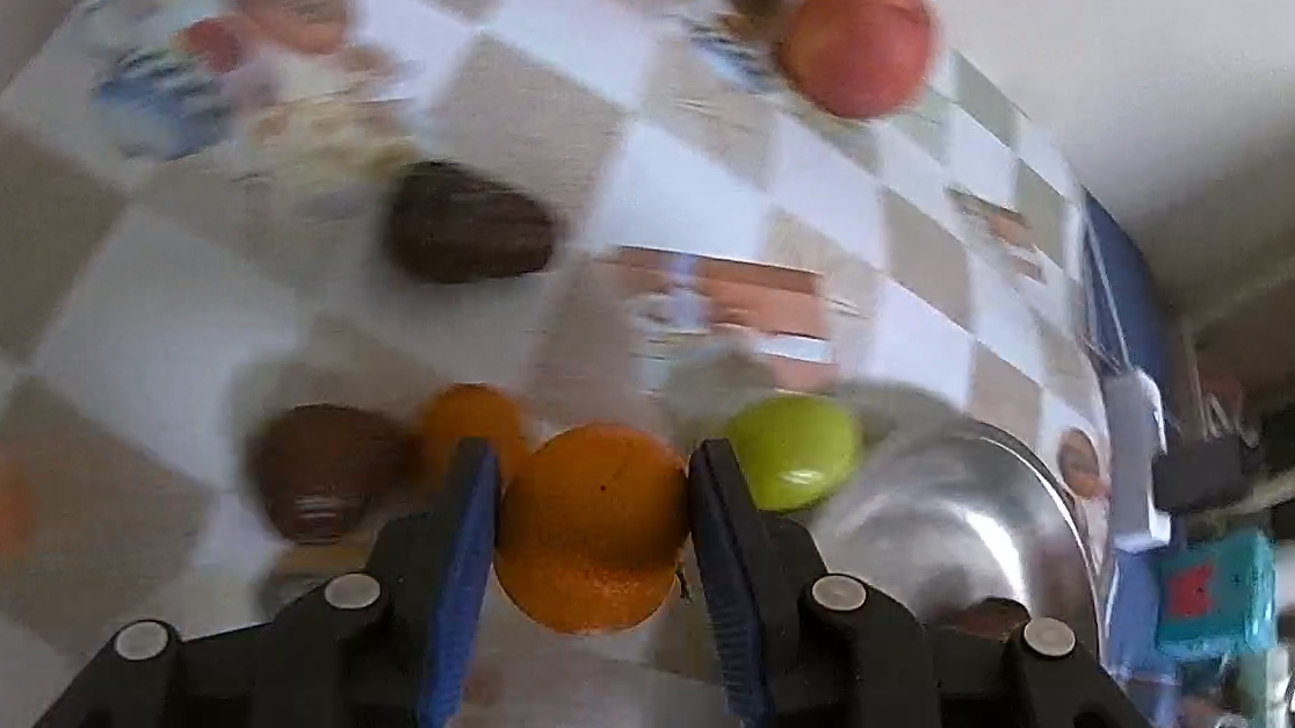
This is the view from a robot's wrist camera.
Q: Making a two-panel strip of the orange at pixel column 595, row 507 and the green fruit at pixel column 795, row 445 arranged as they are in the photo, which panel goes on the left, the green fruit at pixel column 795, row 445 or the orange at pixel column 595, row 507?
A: The orange
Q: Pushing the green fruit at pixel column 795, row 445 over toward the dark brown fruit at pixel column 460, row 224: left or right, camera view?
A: Left
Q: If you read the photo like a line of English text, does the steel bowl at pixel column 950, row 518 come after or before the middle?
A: After
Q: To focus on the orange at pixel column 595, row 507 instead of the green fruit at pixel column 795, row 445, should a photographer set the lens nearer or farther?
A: Nearer
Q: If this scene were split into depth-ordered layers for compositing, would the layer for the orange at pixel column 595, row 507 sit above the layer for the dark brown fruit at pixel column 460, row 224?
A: Yes
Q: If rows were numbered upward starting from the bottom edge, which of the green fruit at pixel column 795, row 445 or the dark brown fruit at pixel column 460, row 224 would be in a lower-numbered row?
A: The green fruit
